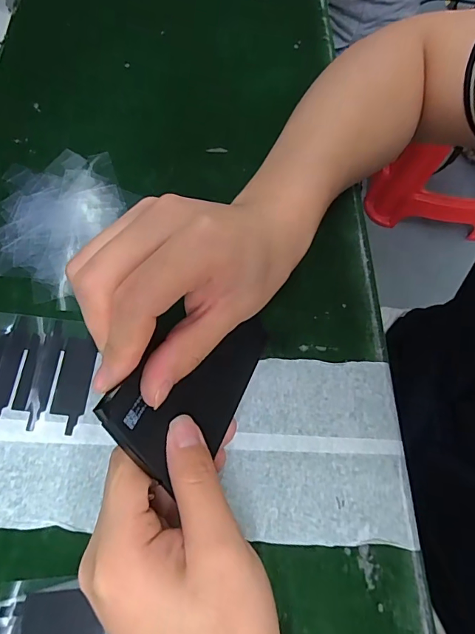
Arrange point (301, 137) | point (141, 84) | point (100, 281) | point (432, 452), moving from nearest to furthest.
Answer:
point (100, 281)
point (301, 137)
point (432, 452)
point (141, 84)

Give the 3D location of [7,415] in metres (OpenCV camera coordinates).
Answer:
(-0.127, 0.052, 0.228)

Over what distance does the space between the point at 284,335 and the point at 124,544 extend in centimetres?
14.5

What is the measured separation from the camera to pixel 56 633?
19.9 cm

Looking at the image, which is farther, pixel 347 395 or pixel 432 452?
pixel 432 452

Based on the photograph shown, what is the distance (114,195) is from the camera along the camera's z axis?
0.28 metres

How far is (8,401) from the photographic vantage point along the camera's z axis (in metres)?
0.23

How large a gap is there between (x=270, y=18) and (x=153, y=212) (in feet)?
1.07

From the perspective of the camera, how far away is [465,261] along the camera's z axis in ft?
3.99

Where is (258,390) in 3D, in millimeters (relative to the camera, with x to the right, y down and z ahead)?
(11, 40, 249)

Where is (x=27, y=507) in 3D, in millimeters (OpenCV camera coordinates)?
(-106, 93, 215)

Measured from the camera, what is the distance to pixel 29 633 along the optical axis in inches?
7.81

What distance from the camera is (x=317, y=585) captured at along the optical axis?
21.8cm

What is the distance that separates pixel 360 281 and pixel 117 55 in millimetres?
283

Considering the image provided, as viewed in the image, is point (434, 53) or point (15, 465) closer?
point (15, 465)

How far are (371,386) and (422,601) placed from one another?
99mm

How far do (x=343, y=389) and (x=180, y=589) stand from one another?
14.0cm

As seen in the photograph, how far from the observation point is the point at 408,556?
0.23 meters

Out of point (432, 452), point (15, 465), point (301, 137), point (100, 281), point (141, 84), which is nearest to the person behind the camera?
point (100, 281)

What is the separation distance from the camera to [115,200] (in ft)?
0.92

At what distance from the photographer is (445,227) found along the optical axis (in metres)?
1.19

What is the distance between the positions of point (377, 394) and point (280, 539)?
9.4 centimetres

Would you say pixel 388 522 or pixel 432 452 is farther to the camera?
pixel 432 452
